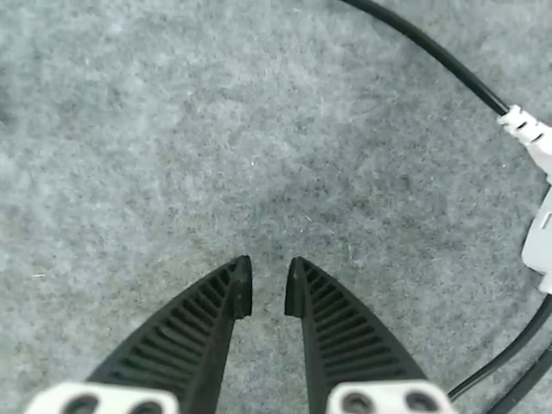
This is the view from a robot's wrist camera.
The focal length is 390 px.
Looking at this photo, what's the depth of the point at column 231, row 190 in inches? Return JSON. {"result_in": 5.9}
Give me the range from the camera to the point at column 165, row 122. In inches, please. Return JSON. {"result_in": 5.7}
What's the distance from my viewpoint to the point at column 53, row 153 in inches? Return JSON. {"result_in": 5.5}
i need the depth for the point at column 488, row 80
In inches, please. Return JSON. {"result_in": 6.2}
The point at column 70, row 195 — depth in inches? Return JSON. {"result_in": 5.6}
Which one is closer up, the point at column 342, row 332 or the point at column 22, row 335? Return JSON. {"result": "point at column 342, row 332"}
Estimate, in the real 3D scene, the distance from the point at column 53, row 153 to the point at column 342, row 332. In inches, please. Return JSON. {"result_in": 4.6}
